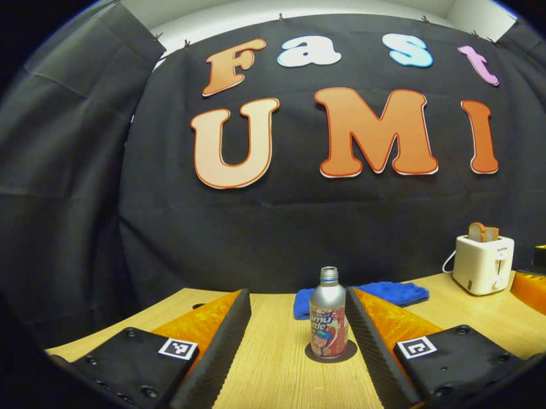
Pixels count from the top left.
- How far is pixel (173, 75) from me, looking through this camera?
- Around 75.6 centimetres.
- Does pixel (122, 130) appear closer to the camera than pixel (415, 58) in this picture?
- No.
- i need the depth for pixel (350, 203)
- Around 56.9 centimetres.
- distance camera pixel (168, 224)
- Around 66.1 centimetres.
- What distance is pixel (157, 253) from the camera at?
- Around 65.7 centimetres.
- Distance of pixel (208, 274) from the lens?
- Around 64.8 centimetres.
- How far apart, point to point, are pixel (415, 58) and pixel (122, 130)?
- Around 117.9 centimetres.
